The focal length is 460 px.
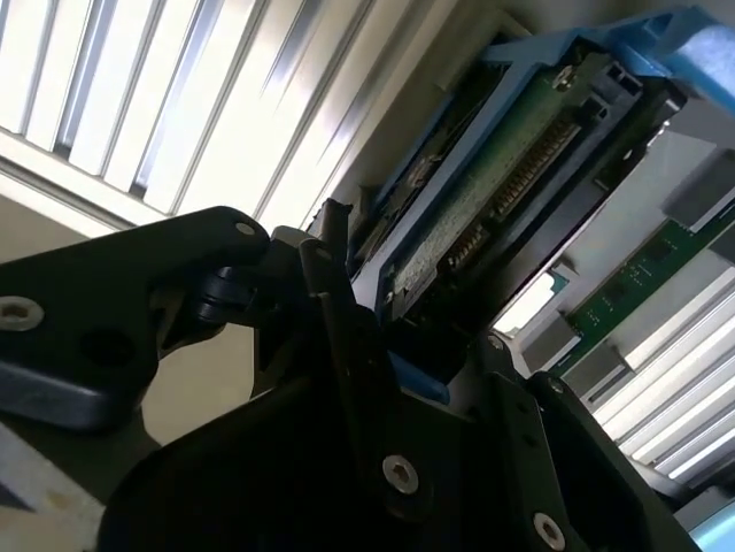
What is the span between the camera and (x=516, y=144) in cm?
10.7

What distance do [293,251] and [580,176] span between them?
0.227ft

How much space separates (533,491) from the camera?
7.3 cm

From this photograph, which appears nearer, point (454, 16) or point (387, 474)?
point (387, 474)

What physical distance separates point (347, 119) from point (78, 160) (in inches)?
5.65

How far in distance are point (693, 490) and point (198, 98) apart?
0.432 metres

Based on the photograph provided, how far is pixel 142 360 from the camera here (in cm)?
6.7

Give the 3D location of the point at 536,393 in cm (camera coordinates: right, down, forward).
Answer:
(4.2, 3.0, 11.2)

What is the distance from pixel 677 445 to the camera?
32.1 centimetres

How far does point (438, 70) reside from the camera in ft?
0.673

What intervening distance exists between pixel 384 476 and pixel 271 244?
0.067 metres

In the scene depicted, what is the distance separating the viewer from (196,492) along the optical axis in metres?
0.059

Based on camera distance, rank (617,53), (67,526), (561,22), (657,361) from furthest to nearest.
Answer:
1. (657,361)
2. (561,22)
3. (617,53)
4. (67,526)

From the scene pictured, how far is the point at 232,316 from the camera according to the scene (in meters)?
0.102

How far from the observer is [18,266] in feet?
0.232

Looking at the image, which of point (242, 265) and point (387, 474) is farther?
point (242, 265)

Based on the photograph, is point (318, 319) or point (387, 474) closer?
point (387, 474)

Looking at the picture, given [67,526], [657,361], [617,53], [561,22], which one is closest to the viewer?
[67,526]

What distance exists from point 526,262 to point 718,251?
0.653 ft

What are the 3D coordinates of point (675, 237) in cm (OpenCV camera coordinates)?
(15.7, -1.8, 22.8)

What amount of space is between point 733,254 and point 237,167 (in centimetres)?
25.8

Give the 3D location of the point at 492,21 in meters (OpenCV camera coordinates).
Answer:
(0.053, -0.106, 0.189)

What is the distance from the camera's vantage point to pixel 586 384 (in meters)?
0.267
